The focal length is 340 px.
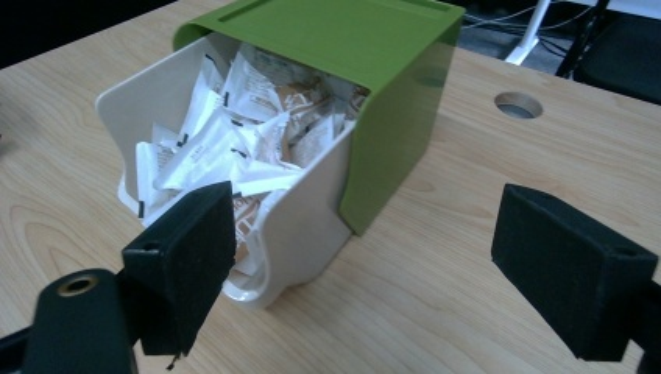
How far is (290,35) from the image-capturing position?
8.26 inches

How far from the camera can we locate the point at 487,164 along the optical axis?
30.7 cm

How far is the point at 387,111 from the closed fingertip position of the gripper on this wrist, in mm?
89

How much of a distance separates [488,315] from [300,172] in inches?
6.07

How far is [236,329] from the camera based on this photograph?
215 millimetres

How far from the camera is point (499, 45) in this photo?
1.61 metres

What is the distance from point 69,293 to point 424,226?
0.24m

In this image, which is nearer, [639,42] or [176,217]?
[176,217]

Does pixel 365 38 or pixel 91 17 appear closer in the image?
pixel 365 38

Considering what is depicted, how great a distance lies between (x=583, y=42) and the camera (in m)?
0.76

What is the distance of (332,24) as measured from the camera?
0.721 feet

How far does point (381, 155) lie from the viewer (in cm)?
21.1

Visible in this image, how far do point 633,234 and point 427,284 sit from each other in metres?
0.17

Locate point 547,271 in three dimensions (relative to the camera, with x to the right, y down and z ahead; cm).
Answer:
(4.9, 1.9, 7.6)

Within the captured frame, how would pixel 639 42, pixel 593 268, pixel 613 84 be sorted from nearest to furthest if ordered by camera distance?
pixel 593 268 < pixel 613 84 < pixel 639 42

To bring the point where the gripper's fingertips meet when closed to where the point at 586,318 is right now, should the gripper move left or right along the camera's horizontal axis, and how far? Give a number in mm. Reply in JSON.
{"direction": "right", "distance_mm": 42}

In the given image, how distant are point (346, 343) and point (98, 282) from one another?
0.579 ft

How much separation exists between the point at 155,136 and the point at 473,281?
0.24 m

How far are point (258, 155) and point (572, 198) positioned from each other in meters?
0.26

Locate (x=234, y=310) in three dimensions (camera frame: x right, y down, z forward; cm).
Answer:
(-6.3, 8.2, 22.3)

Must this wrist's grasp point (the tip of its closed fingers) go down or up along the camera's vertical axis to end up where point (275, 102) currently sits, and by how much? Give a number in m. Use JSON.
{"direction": "up", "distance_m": 0.061}

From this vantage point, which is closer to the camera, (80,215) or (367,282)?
(367,282)

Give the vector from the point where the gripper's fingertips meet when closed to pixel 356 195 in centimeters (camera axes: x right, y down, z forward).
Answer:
(0.7, -0.1, 9.4)

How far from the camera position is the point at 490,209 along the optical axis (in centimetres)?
27.4

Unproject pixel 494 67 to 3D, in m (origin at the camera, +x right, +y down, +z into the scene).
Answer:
(0.202, -0.146, 0.412)

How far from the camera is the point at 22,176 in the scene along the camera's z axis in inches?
12.00

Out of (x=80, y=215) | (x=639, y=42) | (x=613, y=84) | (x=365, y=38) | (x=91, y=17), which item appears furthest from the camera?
(x=639, y=42)
